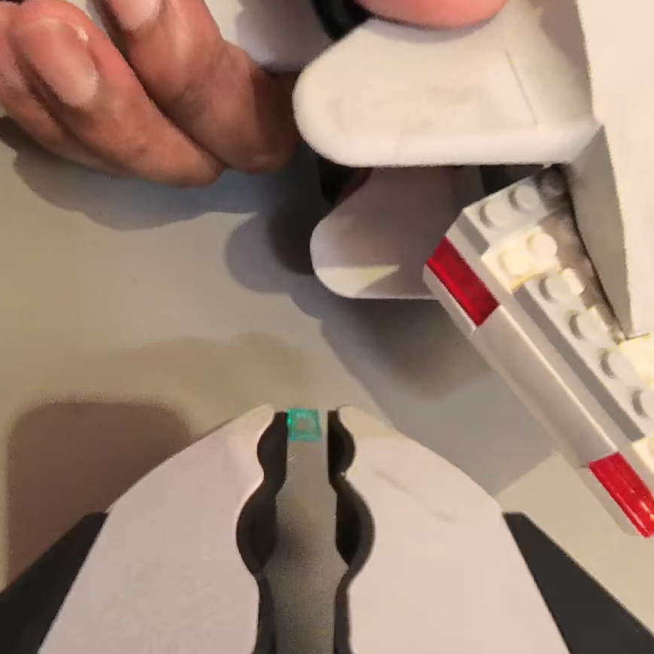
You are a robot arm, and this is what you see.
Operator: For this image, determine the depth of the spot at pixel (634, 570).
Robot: Looks like 17.2 centimetres.
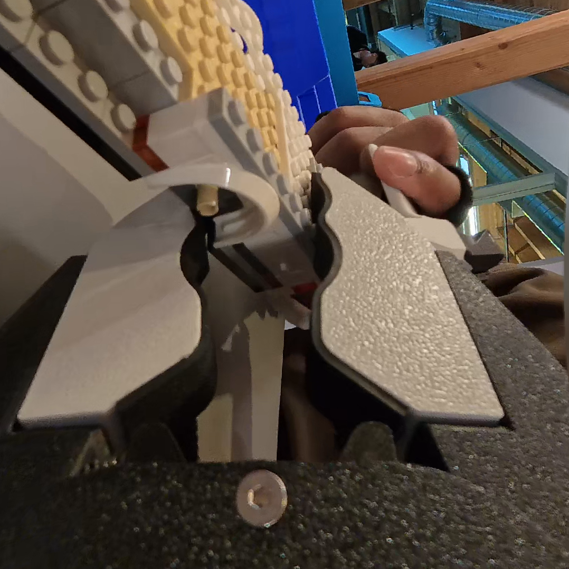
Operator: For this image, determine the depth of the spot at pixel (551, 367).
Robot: Looks like 7.5 centimetres.
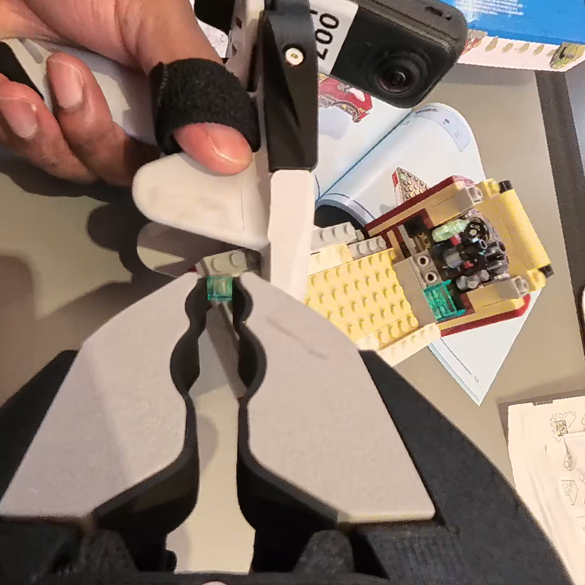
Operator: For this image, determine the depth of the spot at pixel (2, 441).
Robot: Looks like 6.7 centimetres.
